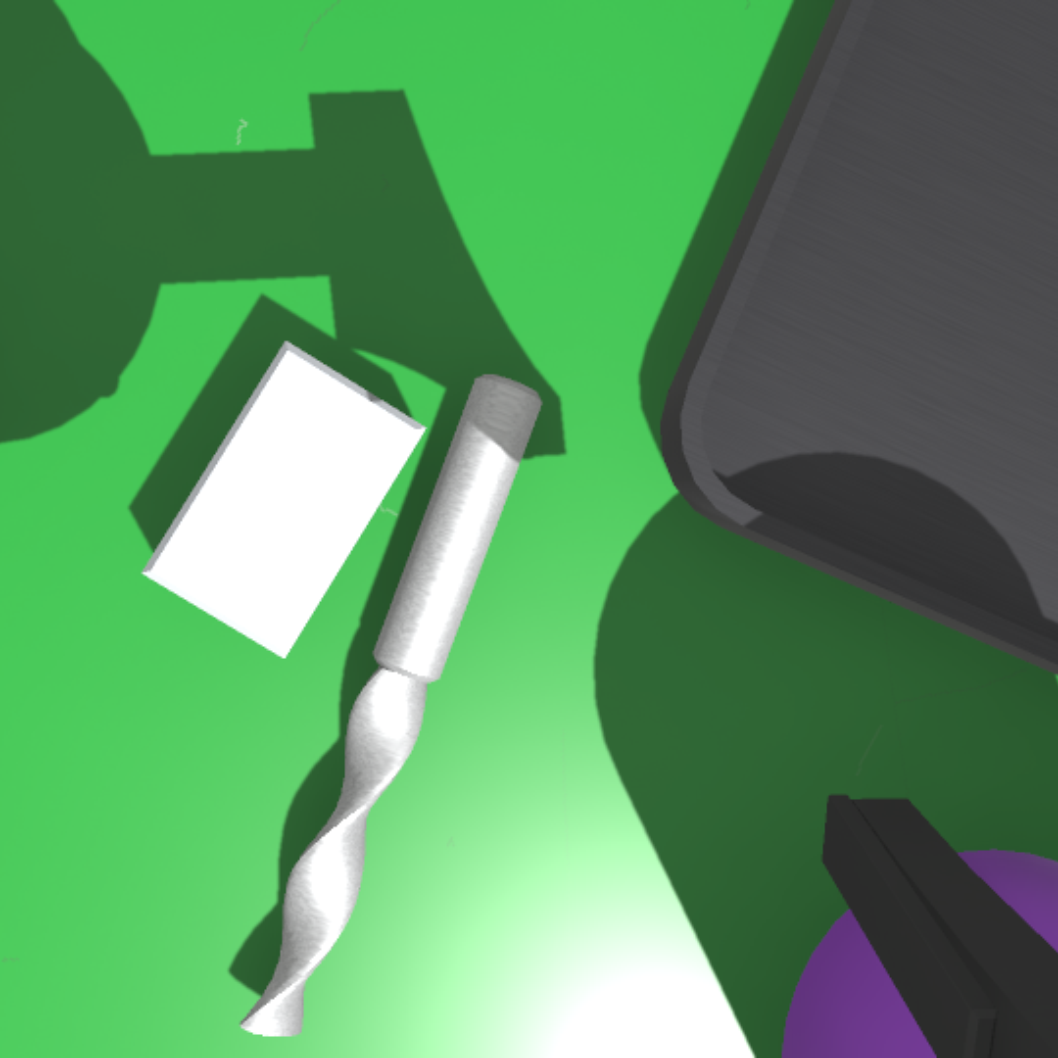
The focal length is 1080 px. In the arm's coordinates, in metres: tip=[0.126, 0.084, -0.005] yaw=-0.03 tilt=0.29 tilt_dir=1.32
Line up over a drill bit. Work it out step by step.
Drill bit: at (400, 680)
Going straight down, the gripper lands at: (364, 725)
Gap right in the image ≈ 0.007 m
Gap up in the image ≈ 0.008 m
Image right, in the arm's axes = (cos(yaw), sin(yaw)) = (cos(-0.03), sin(-0.03)) = (1.000, -0.030)
Image up, in the arm's axes = (-sin(yaw), cos(yaw)) = (0.030, 1.000)
Move = gap right * image right + gap up * image up = 0.007 * (1.000, -0.030) + 0.008 * (0.030, 1.000) = (0.007, 0.008) m
Target = tip + move = (0.126, 0.084) + (0.007, 0.008) = (0.133, 0.092) m
Distance to move = sqrt(0.007^2 + 0.008^2) = 0.011 m
Already lined up (within 0.02 m)? 0.011 < 0.02, so yes
